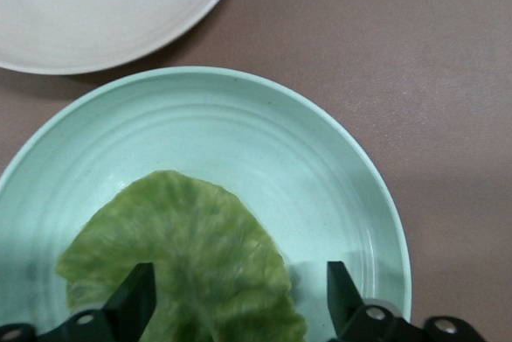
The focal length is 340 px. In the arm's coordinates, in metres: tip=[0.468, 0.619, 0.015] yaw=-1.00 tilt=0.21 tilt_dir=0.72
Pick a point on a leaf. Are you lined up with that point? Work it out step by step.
Leaf: at (224, 302)
Spot straight below the gripper: (241, 269)
Offset right in the picture ≈ -0.006 m
Offset up in the picture ≈ -0.011 m
Picture right, in the arm's axes = (cos(yaw), sin(yaw)) = (cos(-1.00), sin(-1.00)) = (0.540, -0.841)
Picture up, in the arm's axes = (-sin(yaw), cos(yaw)) = (0.841, 0.540)
Move = offset right × picture right + offset up × picture up = -0.006 × (0.540, -0.841) + (-0.011) × (0.841, 0.540) = (-0.012, -0.001) m
Goal = tip + move = (0.468, 0.619) + (-0.012, -0.001) = (0.456, 0.618) m
Length of the move = √((-0.012)² + (-0.001)²) = 0.012 m
Lined up (within 0.02 m)? 0.012 < 0.02, so yes
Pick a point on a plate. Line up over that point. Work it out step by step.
Plate: at (232, 129)
Spot straight below the gripper: (241, 269)
Offset right in the picture ≈ -0.004 m
Offset up in the picture ≈ 0.068 m
Picture right, in the arm's axes = (cos(yaw), sin(yaw)) = (cos(-1.00), sin(-1.00)) = (0.540, -0.841)
Picture up, in the arm's axes = (-sin(yaw), cos(yaw)) = (0.841, 0.540)
Move = offset right × picture right + offset up × picture up = -0.004 × (0.540, -0.841) + 0.068 × (0.841, 0.540) = (0.055, 0.040) m
Goal = tip + move = (0.468, 0.619) + (0.055, 0.040) = (0.523, 0.659) m
Length of the move = √(0.055² + 0.040²) = 0.068 m
Lined up already (within 0.02 m)? 0.068 ≥ 0.02, so no
